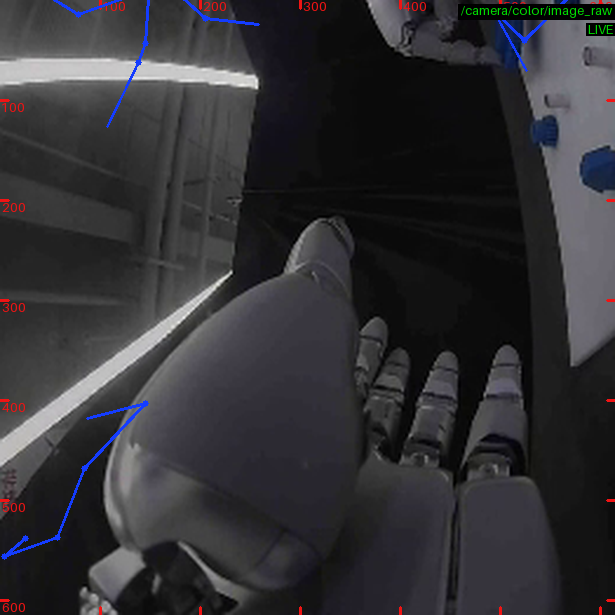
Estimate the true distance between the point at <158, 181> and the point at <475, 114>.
1.990 m
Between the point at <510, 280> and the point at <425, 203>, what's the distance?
0.360 m
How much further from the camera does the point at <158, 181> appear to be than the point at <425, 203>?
1.014 m
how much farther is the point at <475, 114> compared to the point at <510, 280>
0.208 m
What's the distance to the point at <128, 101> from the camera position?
2.070 m
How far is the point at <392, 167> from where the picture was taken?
1.136 m
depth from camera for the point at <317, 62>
1.433 m
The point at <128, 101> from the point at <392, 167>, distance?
2.159 m
